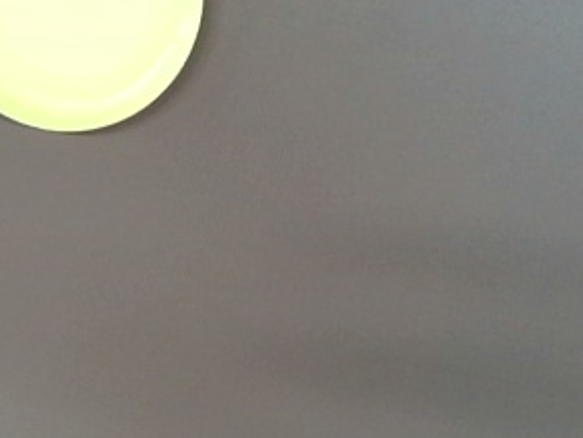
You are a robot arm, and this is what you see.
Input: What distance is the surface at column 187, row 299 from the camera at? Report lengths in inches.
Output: About 23.8 in.
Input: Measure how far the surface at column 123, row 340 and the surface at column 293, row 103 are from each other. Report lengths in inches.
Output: Around 8.7 in.
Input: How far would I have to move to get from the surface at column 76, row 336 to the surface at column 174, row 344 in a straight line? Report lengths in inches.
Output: Approximately 3.0 in.
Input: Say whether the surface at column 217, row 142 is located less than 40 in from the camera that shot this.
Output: yes
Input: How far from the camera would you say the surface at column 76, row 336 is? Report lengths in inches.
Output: Approximately 23.6 in.
